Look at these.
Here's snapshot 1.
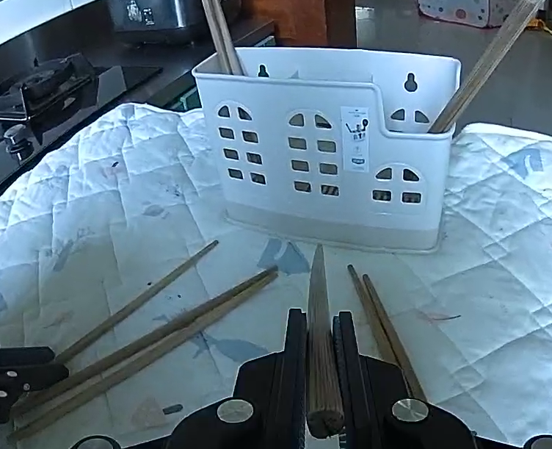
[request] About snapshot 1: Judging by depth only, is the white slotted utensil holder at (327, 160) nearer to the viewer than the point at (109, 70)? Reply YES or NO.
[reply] YES
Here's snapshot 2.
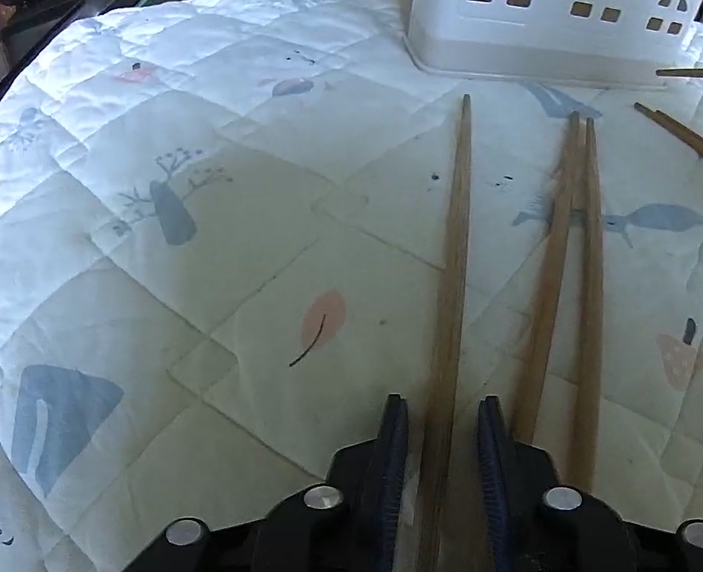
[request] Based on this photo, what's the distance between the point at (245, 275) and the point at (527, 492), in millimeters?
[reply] Close to 115 mm.
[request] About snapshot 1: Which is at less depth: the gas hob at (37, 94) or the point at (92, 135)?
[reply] Closer: the point at (92, 135)
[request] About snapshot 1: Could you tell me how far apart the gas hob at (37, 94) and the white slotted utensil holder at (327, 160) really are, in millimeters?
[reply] Just about 706 mm.
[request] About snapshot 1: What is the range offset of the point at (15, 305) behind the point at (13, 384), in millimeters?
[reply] Estimated 120 mm.
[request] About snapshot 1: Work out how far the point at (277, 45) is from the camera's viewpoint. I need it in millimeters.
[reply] Estimated at 1152 mm.
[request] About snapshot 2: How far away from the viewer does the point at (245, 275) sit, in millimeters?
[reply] I'd estimate 157 mm.
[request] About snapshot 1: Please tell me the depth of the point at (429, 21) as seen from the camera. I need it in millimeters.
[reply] Roughly 3510 mm.
